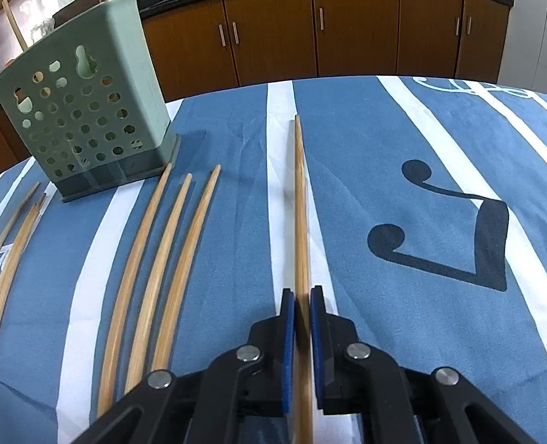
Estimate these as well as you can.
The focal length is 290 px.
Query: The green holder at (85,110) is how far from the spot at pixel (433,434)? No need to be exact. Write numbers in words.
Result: Twenty-five centimetres
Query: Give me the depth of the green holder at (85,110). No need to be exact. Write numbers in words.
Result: Seventeen centimetres
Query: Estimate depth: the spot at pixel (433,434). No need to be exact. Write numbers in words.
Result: Five centimetres
